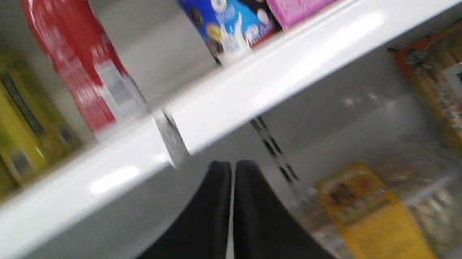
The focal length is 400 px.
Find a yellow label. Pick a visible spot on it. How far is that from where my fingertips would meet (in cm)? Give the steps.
Where the fingertips would meet: pixel (233, 190), depth ≈ 12.0 cm
Yellow label: pixel (379, 230), depth ≈ 41.5 cm
Ahead = object depth − fingertip depth = 41.5 − 12.0 = 29.5 cm
Right of the fingertips ≈ 14.9 cm
Down from the fingertips ≈ 11.4 cm
Total distance = √(ahead² + right² + down²) = √(29.5² + 14.9² + 11.4²) = 35.0 cm
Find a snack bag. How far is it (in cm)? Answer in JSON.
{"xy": [448, 66], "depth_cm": 52.9}
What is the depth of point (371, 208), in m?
0.420
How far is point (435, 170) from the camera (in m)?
0.434
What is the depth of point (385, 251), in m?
0.421
